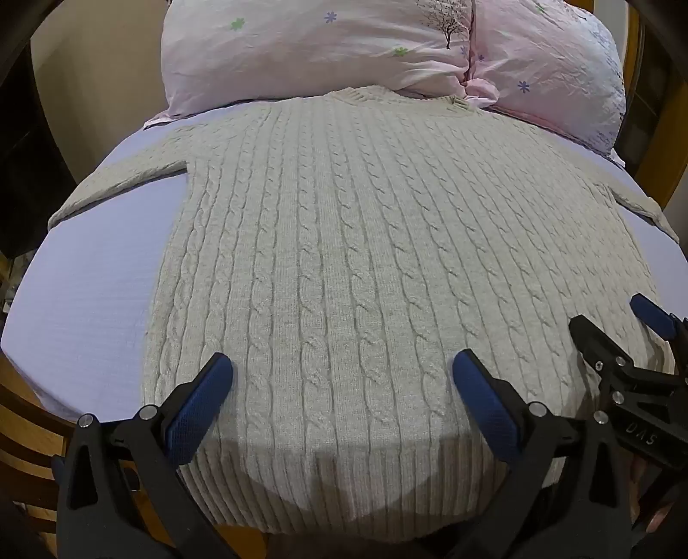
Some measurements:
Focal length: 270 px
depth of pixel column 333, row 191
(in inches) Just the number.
7.1
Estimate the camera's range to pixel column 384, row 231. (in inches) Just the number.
6.2
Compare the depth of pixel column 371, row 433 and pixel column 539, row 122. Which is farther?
pixel column 539, row 122
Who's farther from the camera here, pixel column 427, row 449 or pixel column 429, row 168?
pixel column 429, row 168
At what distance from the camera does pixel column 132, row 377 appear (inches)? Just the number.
4.2
